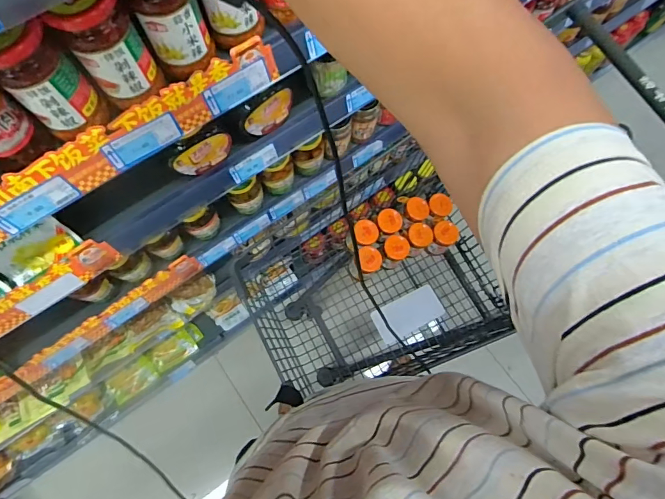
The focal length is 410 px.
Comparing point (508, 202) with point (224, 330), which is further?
point (224, 330)

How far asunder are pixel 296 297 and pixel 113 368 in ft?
1.54

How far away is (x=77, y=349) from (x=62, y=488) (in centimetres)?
85.5

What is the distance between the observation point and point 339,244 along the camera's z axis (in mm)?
1078

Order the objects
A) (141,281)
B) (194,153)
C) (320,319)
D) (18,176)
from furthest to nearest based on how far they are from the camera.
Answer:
(320,319) → (141,281) → (194,153) → (18,176)

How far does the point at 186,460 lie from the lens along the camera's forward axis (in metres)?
1.38

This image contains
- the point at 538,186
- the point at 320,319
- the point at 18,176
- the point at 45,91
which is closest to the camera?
the point at 538,186

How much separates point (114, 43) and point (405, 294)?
0.85 metres

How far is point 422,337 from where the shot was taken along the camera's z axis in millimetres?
1019

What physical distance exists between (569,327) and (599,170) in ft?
0.22

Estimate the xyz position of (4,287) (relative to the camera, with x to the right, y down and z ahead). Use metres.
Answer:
(-0.448, 0.052, 0.556)

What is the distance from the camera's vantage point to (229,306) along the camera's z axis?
1273mm

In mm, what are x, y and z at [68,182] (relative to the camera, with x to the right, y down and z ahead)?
(-290, -74, 447)

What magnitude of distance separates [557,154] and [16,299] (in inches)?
26.31

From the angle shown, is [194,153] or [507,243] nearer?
[507,243]

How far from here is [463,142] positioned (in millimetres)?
214

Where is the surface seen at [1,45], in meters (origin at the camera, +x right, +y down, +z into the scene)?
(-0.263, -0.162, 0.323)

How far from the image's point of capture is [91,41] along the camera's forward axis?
360 millimetres

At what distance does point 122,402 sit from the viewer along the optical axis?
1.23 meters

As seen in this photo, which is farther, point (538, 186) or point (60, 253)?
point (60, 253)

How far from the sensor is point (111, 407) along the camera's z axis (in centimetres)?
121.9

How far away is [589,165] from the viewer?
17.7 centimetres

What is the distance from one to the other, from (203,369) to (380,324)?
717mm
